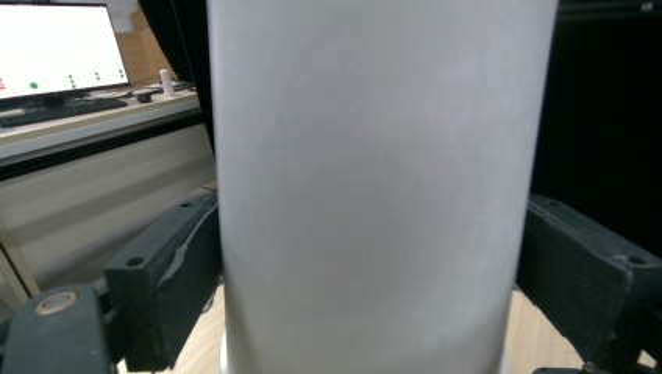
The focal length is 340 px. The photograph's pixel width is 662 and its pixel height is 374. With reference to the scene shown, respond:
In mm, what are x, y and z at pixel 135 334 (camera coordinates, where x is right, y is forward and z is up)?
(-38, 65, -28)

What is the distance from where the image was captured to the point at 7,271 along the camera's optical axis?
117.8 cm

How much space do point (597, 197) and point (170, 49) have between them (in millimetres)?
1921

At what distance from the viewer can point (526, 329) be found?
43.9 centimetres

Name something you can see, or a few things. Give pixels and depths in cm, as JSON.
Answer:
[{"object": "keyboard", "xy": [55, 111], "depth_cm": 134.4}, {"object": "lit monitor", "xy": [58, 49], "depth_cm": 136.8}]

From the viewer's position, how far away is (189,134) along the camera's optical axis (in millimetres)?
1706

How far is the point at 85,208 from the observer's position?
4.439 ft

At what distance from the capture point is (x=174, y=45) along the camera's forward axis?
1725 millimetres

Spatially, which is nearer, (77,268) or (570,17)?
(570,17)

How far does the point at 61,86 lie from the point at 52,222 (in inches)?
22.64

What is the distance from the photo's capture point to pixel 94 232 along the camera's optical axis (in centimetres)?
140.2

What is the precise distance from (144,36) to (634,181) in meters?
3.662

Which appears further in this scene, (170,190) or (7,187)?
(170,190)

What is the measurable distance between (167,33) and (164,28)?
0.081 feet

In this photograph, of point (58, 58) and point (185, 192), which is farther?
point (185, 192)

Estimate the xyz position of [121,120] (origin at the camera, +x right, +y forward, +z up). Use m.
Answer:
(-0.839, 1.342, 0.266)

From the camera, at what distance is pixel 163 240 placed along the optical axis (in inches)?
2.78

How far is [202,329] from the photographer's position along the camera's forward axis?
461mm
